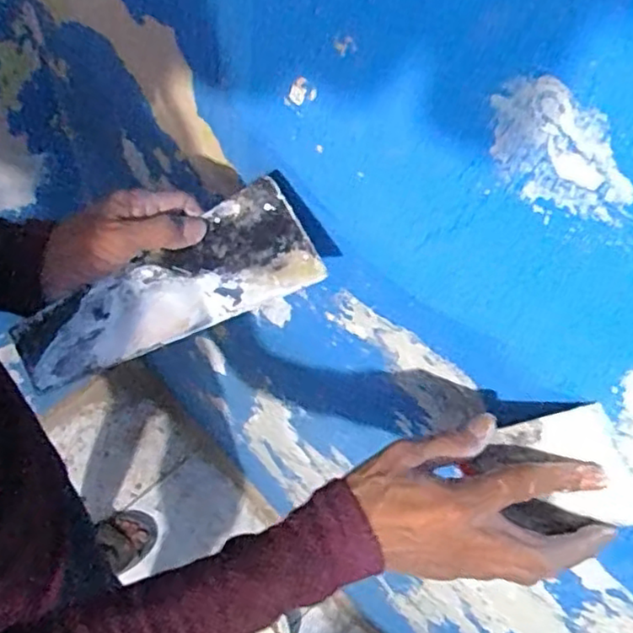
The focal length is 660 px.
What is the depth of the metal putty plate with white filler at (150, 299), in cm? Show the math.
Edges: (20, 363), (300, 222)
Real size ≈ 21.8 cm
Size in the image = √((300 - 20)² + (363 - 222)²) = 313 px
Distance = focal length × real size / size in the image = 660 × 21.8 / 313 = 46.0 cm
